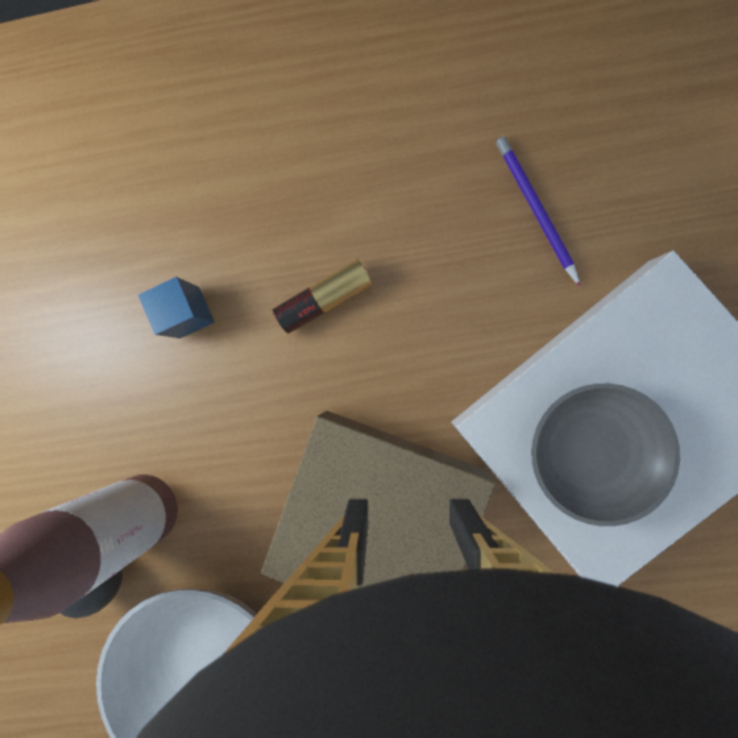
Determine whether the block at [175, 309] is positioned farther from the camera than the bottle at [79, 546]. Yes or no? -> Yes
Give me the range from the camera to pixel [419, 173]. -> 0.267 m
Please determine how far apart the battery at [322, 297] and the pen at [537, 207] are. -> 0.162 m
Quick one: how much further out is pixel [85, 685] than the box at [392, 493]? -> 0.049 m
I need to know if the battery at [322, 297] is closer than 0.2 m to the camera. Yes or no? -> No
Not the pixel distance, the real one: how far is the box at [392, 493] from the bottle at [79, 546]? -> 0.172 m
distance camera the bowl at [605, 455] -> 0.229 m
